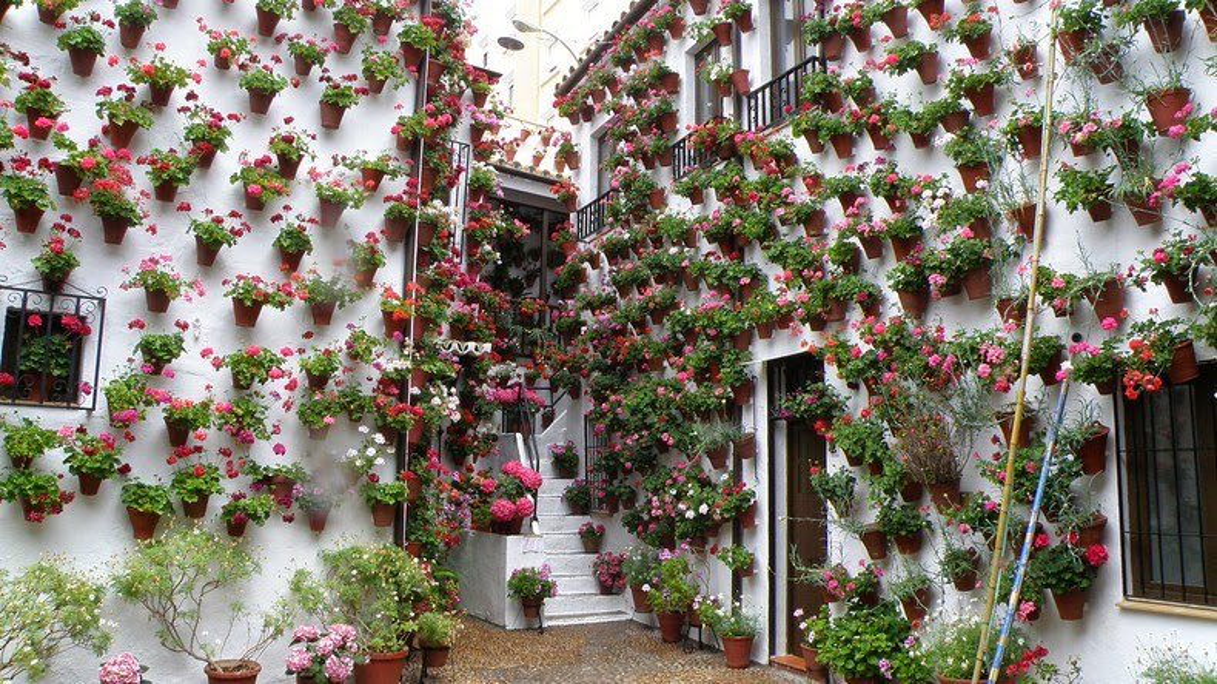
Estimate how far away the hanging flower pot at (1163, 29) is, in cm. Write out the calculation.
Opposite edges: (1171, 11), (1170, 52)
Actual size ≈ 26.8 cm
Apparent size = √((1171 − 1170)² + (52 − 11)²) = 41 px
Focal length ≈ 900 px
Distance from the camera = focal length × actual size ÷ apparent size = 900 × 26.8 ÷ 41 = 588.3 cm
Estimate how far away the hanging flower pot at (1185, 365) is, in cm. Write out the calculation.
Opposite edges: (1184, 341), (1184, 383)
Actual size ≈ 25.5 cm
Apparent size = 383 − 341 = 42 px
Distance from the camera = focal length × actual size ÷ apparent size = 900 × 25.5 ÷ 42 = 546.4 cm
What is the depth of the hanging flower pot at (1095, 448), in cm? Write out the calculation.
Opposite edges: (1096, 421), (1090, 476)
Actual size ≈ 36.1 cm
Apparent size = √((1096 − 1090)² + (476 − 421)²) = 55 px
Distance from the camera = focal length × actual size ÷ apparent size = 900 × 36.1 ÷ 55 = 590.7 cm
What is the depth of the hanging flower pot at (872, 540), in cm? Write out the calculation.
Opposite edges: (873, 524), (873, 560)
Actual size ≈ 29.6 cm
Apparent size = 560 − 524 = 36 px
Distance from the camera = focal length × actual size ÷ apparent size = 900 × 29.6 ÷ 36 = 740.0 cm
